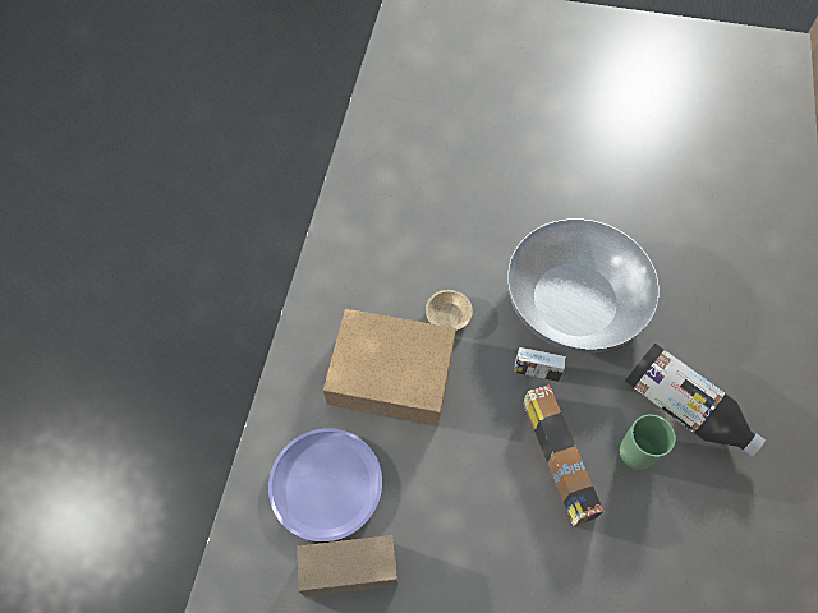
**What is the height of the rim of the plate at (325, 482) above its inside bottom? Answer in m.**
0.010 m

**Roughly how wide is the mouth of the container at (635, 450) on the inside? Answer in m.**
0.051 m

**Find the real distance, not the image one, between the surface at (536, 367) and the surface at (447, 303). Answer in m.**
0.168 m

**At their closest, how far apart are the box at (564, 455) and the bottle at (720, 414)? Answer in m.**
0.107 m

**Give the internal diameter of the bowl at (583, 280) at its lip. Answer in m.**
0.210 m

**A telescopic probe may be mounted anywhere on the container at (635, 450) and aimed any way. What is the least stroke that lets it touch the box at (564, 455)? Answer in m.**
0.063 m

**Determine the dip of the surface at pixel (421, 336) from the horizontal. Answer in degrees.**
0 deg

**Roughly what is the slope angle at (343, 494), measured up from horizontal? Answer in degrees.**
0 deg

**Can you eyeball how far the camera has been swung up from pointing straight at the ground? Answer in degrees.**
28 deg

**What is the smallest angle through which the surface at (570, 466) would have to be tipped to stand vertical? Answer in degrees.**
90 deg

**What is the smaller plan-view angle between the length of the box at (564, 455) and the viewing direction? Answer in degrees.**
17 deg

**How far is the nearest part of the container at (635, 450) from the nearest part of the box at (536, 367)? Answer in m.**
0.114 m

